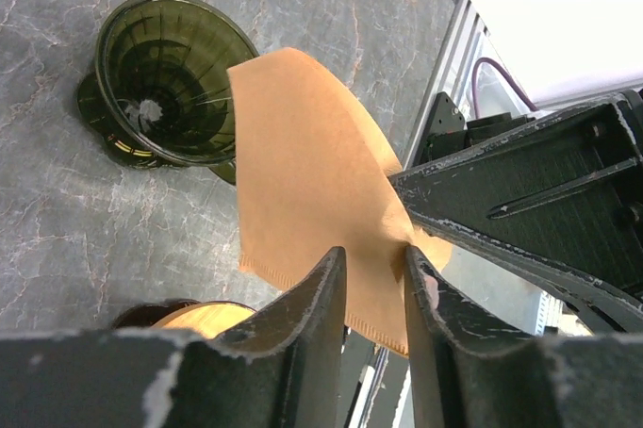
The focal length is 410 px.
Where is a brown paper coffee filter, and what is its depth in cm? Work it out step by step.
Position in the image: (307, 179)
Edge pixels: (236, 141), (450, 257)
Apparent span = sqrt((450 - 236)^2 + (257 - 141)^2) = 243 px
Physical span: about 9.3 cm
Distance from the camera = focal length * physical span / apparent span = 410 * 9.3 / 243 = 15.7 cm
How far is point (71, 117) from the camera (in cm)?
27.0
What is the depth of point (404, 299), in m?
0.13
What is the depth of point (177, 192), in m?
0.32
